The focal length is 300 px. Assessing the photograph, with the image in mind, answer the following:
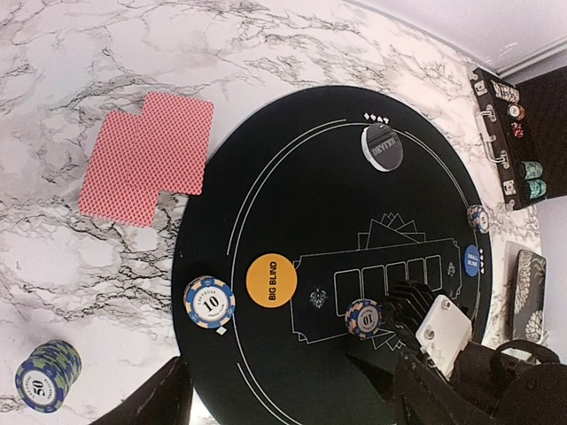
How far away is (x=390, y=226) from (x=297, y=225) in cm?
12.1

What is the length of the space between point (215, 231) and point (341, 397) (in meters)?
0.220

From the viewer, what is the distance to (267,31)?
1.009ft

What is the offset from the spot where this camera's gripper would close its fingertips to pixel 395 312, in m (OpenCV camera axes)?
(0.068, 0.008, 0.087)

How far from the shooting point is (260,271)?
26.1 centimetres

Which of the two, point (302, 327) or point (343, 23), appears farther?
point (343, 23)

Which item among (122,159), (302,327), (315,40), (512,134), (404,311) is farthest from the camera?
(512,134)

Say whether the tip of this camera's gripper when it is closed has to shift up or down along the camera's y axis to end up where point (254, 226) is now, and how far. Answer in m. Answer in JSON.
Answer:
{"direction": "up", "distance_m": 0.046}

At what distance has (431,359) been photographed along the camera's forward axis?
0.603ft

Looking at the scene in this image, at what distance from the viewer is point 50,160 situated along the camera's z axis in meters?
0.200

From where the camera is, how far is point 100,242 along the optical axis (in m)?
0.214

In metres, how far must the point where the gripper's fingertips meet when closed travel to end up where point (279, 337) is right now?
0.180

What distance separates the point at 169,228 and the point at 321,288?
15.3cm

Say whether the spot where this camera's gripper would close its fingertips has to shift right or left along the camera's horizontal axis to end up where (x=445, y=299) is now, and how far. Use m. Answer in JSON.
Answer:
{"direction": "right", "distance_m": 0.106}

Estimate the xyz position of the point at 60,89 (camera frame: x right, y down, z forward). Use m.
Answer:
(-0.216, -0.121, 0.207)

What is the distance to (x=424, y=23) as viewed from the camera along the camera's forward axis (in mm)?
465

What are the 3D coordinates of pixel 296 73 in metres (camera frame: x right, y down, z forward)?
(0.008, -0.167, 0.315)

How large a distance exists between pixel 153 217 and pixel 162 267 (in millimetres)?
43

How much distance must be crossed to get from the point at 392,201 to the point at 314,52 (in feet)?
0.679

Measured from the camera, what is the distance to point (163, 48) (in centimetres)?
25.4

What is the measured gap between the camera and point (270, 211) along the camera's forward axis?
0.277 meters

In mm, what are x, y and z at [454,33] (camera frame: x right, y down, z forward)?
(356, -399, 491)

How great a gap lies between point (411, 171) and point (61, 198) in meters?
0.390

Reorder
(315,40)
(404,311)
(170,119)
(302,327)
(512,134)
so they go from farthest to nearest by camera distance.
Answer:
(512,134) > (315,40) > (302,327) > (170,119) > (404,311)

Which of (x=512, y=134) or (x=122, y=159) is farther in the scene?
(x=512, y=134)

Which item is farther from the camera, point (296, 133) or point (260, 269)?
point (296, 133)

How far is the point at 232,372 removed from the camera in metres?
0.241
